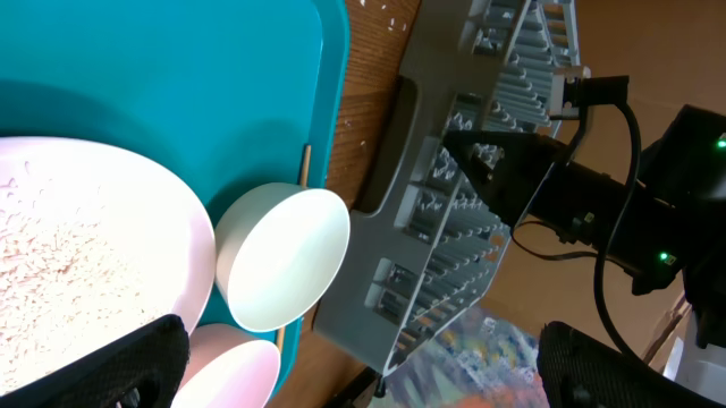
Using the gripper's own axes, the move from the fingertips to the tray at x=195, y=83 is ten centimetres to the left, four centimetres up and fifteen centimetres forward.
Looking through the wrist camera, the vertical separation between the gripper's forward line and the grey dish rack at x=488, y=49 is five centimetres up.
In the gripper's forward direction, the gap from the tips to the grey dish rack at x=488, y=49 measures twenty-nine centimetres.
In the photo, the grey dish rack at x=488, y=49 is found to the right of the gripper.
